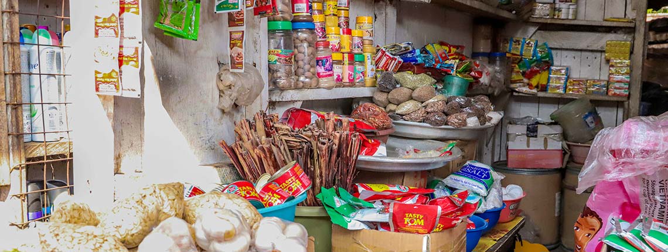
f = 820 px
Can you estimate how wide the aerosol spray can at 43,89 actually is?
0.2 ft
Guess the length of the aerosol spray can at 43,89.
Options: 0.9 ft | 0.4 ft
0.9 ft
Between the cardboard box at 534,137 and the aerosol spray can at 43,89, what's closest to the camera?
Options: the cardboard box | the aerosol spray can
the aerosol spray can
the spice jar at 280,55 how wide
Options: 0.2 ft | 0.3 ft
0.3 ft
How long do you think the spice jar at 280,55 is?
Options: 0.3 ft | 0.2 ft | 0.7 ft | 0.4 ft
0.7 ft
